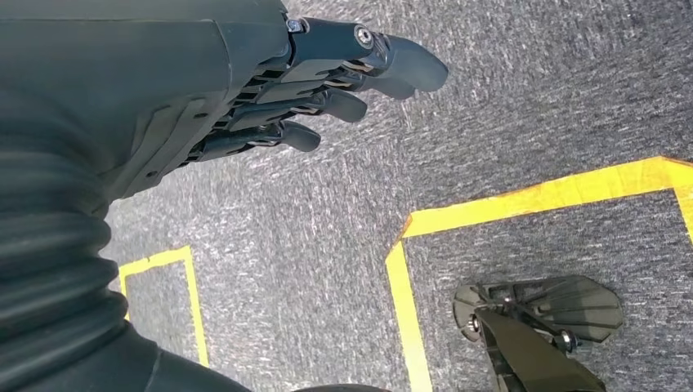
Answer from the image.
depth at pixel (496, 164)	16 inches
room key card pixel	not in the image
